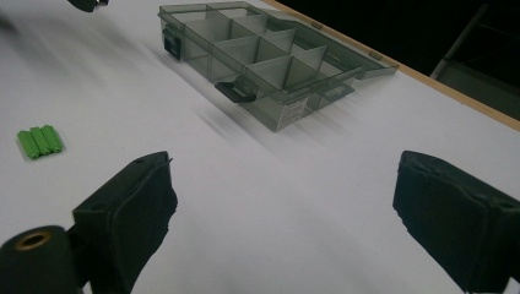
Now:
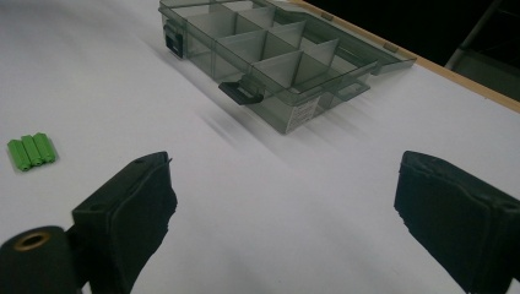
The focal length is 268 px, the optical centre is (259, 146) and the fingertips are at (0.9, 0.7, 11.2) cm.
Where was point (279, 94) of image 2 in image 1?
[271, 95]
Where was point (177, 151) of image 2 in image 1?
[176, 145]
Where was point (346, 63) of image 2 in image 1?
[333, 67]
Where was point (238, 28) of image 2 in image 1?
[233, 34]
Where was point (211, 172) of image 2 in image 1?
[207, 164]
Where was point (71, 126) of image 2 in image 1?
[76, 120]
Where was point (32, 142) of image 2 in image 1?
[40, 133]
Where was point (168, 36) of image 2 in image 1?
[167, 39]
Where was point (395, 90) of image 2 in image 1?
[379, 94]
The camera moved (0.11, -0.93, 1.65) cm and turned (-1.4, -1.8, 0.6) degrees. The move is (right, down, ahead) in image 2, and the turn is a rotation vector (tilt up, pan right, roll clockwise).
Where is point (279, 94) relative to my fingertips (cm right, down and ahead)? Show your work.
Match in image 1: (271, 95)
Lens distortion: small
Corrected for the turn = (271, 95) rotated by (1.4, 1.8, -0.6) degrees = (279, 88)
Disparity in y = 88 - 94 = -6 px, too small to triangulate
Depth ≈ 19.9 cm
Right of the camera = (x - centre x) × depth / focal length = (279 - 259) × 19.9 / 268 = 1.5 cm
Down from the camera = (y - centre y) × depth / focal length = (94 - 146) × 19.9 / 268 = -3.9 cm
From the fingertips = (right, down, depth) - fingertips = (1.5, -3.9, 19.9) - (0.9, 0.7, 11.2) = (0.6, -4.6, 8.7) cm
Between the fingers? no
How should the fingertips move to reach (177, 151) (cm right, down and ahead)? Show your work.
Match in image 1: (176, 145)
Lens distortion: small
Corrected for the turn = (176, 145) rotated by (1.4, 1.8, -0.6) degrees = (185, 139)
Disparity in y = 139 - 151 = -12 px
Pixels from centre = 139 - 146 = -7 px
Depth = (focal length × move down - pixels from centre × move ahead) / disparity = (268 × (-0.93) - (-7) × 1.65) / (-12) = (-249.24 - (-11.55)) / (-12) = -237.69 / (-12) = 19.8 cm
Right of the camera = (x - centre x) × depth / focal length = (177 - 259) × 19.8 / 268 = -6.1 cm
Down from the camera = (y - centre y) × depth / focal length = (151 - 146) × 19.8 / 268 = 0.4 cm
From the fingertips = (right, down, depth) - fingertips = (-6.1, 0.4, 19.8) - (0.9, 0.7, 11.2) = (-7.0, -0.3, 8.6) cm
Between the fingers? no
